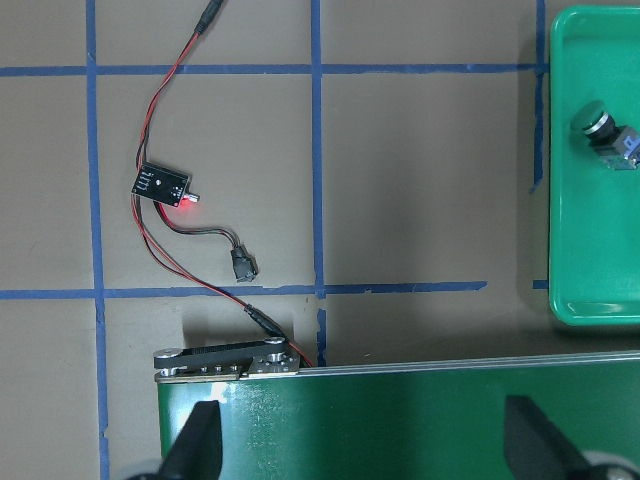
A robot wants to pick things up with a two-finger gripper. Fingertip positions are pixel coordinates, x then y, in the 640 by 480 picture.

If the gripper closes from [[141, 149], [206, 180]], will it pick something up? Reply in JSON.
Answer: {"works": false, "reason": "slips"}

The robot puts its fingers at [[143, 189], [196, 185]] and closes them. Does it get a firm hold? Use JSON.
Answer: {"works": false, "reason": "finger_hits_object"}

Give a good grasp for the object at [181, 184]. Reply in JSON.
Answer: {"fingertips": [[161, 212], [178, 162]]}

